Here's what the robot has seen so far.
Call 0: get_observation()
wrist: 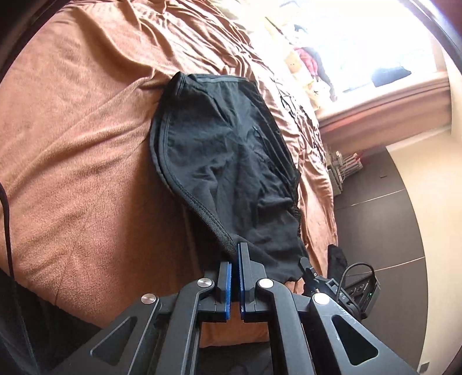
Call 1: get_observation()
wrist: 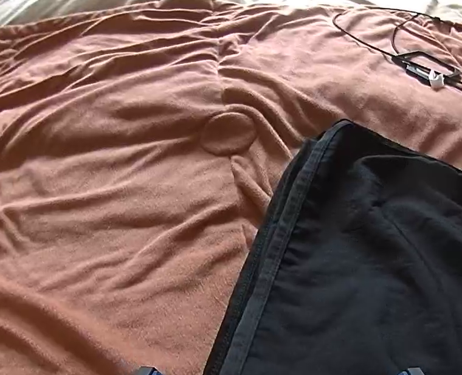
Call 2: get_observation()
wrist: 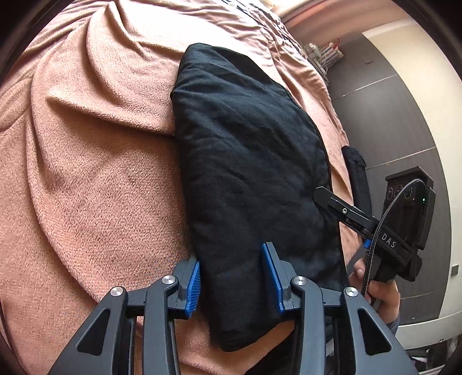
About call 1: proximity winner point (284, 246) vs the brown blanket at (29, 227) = Point (284, 246).
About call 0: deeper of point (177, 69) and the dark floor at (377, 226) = The dark floor at (377, 226).
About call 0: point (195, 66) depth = 33 centimetres.
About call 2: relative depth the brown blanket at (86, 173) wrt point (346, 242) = -23 centimetres.
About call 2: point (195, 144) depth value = 10 centimetres.
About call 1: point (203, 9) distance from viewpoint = 65 centimetres.
